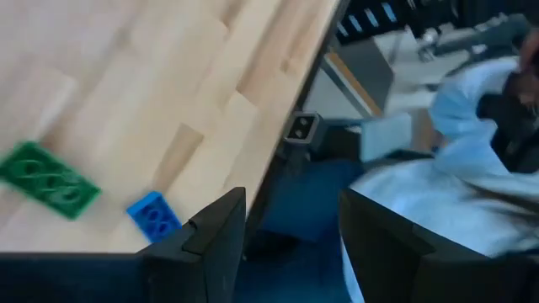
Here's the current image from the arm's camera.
The fingertips would draw even with the small green studded plastic brick after a forward move of 9 centimeters.
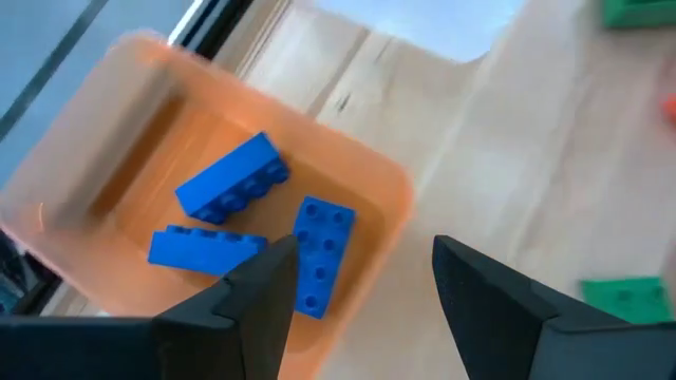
The fingertips would draw even with the blue block at pixel 195,249 after a forward move of 7 centimeters.
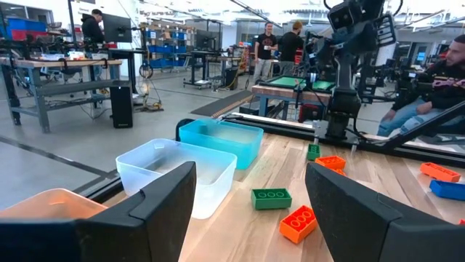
The fingertips would draw even with the green block at pixel 270,199 after a forward move of 24 centimeters.
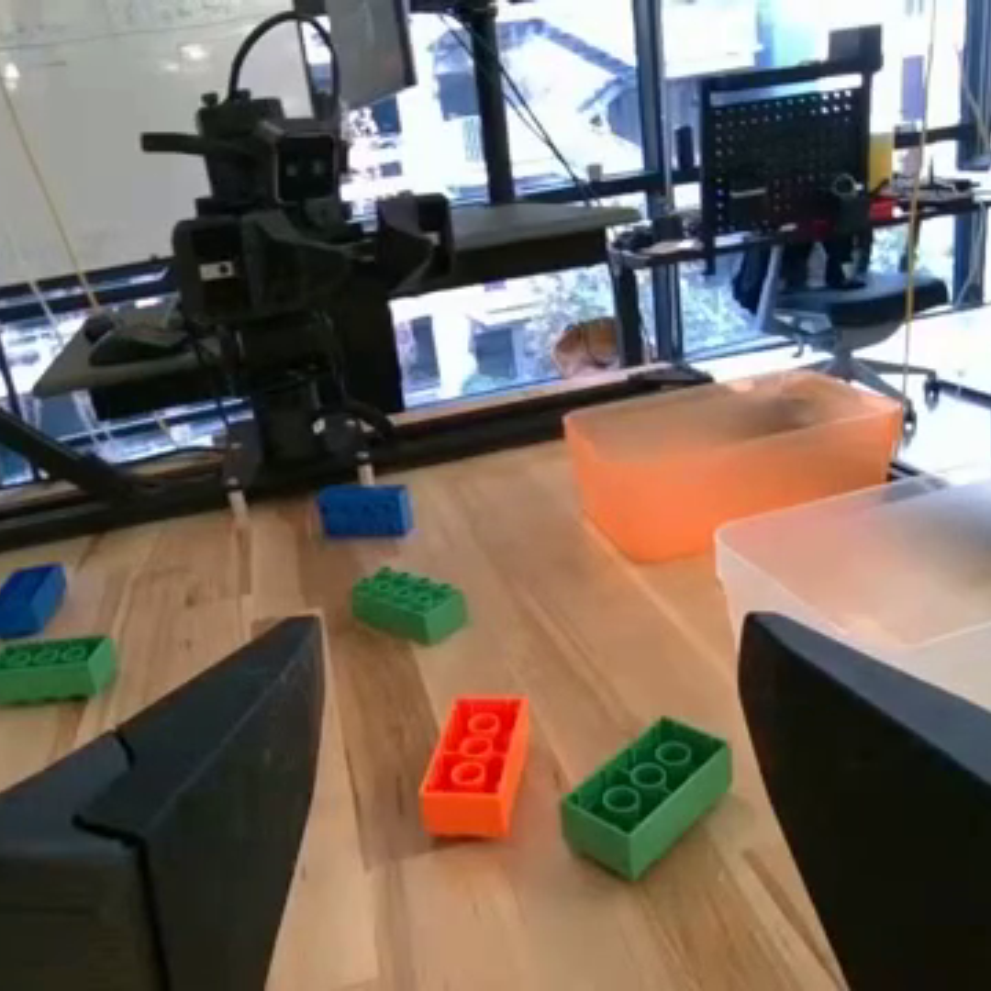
The fingertips would draw even with the green block at pixel 656,785 after a forward move of 17 centimeters.
